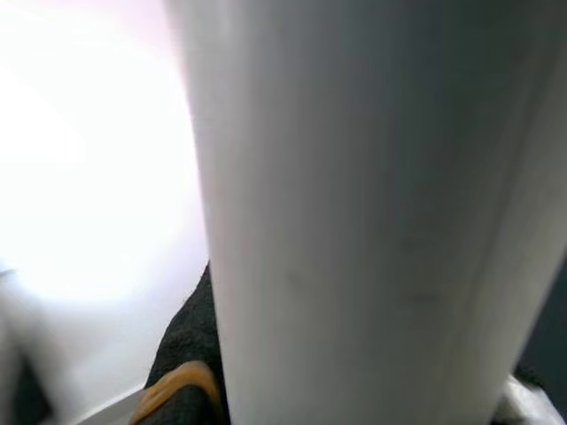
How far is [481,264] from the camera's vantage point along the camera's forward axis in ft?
0.171

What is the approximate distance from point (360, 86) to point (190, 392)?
0.183 feet

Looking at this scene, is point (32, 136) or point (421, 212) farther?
point (32, 136)

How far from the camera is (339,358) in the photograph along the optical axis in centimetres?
5.8

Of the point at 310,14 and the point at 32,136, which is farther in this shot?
the point at 32,136

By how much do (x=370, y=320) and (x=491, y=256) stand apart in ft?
0.066

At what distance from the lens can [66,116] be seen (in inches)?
29.05

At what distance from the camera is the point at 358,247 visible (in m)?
0.051

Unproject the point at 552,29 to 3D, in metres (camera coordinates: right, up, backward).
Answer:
(0.030, 0.020, -0.039)

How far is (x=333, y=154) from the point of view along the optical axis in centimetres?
4.7

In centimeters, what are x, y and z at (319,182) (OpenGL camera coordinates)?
(0.5, 0.4, -4.9)

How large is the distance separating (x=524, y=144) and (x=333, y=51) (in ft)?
0.089

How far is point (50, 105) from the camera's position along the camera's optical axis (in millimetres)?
722

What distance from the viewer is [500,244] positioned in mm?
51

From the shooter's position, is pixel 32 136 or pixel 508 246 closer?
pixel 508 246

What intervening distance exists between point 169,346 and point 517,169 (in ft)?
0.207

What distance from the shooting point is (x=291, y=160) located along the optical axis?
49mm

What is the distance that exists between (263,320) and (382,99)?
40 millimetres

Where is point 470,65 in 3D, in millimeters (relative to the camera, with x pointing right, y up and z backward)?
(22, 17, -41)

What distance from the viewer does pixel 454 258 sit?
5.1cm
